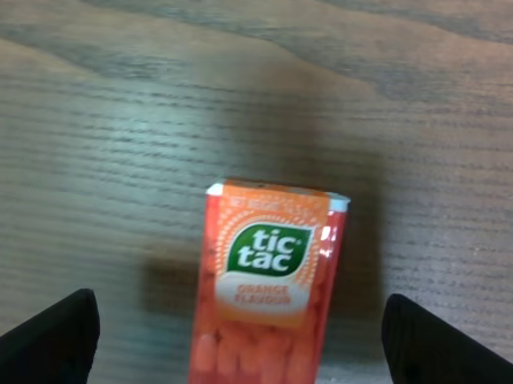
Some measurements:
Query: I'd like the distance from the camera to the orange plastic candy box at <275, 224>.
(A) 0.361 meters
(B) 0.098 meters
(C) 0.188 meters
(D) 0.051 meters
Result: (B) 0.098 meters
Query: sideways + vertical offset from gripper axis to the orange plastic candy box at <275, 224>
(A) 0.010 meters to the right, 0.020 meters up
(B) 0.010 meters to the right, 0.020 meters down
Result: (A) 0.010 meters to the right, 0.020 meters up
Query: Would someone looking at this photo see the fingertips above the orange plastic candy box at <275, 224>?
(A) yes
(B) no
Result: (B) no
